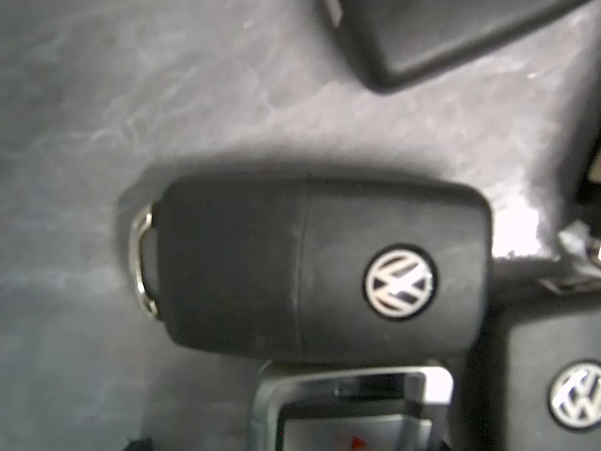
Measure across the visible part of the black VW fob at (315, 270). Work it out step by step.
True size ≈ 7.1 cm
Opposite edges: (136, 262), (489, 278)
Size in the image = √((489 − 136)² + (278 − 262)²) = 353 px
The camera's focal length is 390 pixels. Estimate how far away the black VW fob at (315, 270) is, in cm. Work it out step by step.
Distance from the camera = focal length × true size / size in the image = 390 × 7.1 / 353 = 7.8 cm
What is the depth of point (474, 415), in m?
0.085
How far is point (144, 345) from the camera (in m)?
0.090
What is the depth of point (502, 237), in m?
0.087
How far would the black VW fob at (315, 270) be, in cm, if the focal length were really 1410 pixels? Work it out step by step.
Distance from the camera = focal length × true size / size in the image = 1410 × 7.1 / 353 = 28.4 cm
